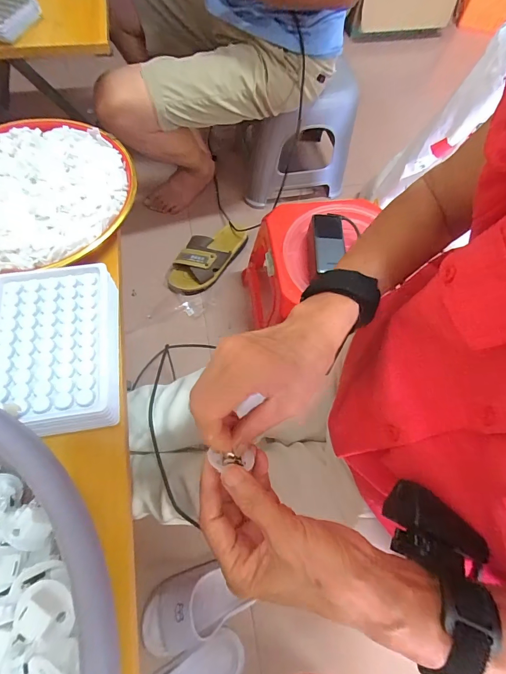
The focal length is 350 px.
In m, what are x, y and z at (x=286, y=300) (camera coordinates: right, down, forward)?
(0.059, -0.068, 0.631)

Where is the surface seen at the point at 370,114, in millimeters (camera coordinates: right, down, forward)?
(493, -951, 1457)

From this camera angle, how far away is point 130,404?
0.501 m

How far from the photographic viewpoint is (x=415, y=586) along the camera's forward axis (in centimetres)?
22.2

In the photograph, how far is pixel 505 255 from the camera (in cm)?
20.6

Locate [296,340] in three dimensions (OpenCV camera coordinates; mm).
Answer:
(29, 2, 241)

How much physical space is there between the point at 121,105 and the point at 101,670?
28.04 inches

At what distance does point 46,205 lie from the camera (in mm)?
328

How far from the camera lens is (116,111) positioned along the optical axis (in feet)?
1.904

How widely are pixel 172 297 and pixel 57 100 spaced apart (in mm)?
637

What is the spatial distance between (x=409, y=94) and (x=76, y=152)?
65.76 inches

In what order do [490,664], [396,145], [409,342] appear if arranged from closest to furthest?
[490,664], [409,342], [396,145]

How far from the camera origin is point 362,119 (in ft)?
4.777

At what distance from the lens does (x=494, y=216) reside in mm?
243

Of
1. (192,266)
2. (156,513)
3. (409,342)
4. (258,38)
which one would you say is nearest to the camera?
(409,342)

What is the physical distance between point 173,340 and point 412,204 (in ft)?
2.104

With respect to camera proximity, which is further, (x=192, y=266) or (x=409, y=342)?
(x=192, y=266)

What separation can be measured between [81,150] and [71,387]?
0.270 metres

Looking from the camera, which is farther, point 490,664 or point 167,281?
point 167,281

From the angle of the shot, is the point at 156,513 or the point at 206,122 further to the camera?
the point at 206,122

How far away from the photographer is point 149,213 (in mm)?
995

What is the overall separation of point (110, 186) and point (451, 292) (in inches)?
13.24

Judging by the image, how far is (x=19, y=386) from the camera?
9.87 inches
